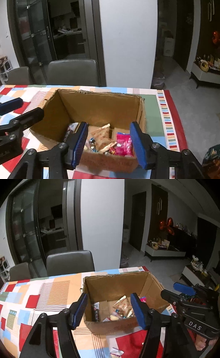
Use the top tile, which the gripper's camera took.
Could you figure out which of the surface at (122, 163) and the snacks at (107, 143) is farther away? Answer: The snacks at (107, 143)
In terms of depth, which comes first from the camera: the surface at (198, 90) or the surface at (117, 29)? Answer: The surface at (117, 29)
What's the distance from my viewpoint to the surface at (180, 22) (cm)? Answer: About 206.6 centimeters
The surface at (199, 113) farther than the surface at (71, 147) by (cm)? Answer: About 111.3 centimeters
Estimate the distance that separates the snacks at (107, 143) and the surface at (117, 29). Answer in cm. Answer: About 109.8 centimeters
For this image, is the surface at (109, 13) less than 50 centimeters away from the camera? (Y/N) Answer: N
Roughly how far is the surface at (199, 113) from the surface at (198, 90) in the actual scene (cm)? Answer: About 64.9 centimeters
Please determine how far apart the surface at (109, 13) and the surface at (71, 147) are. Answer in cm. Answer: About 120.7 centimeters
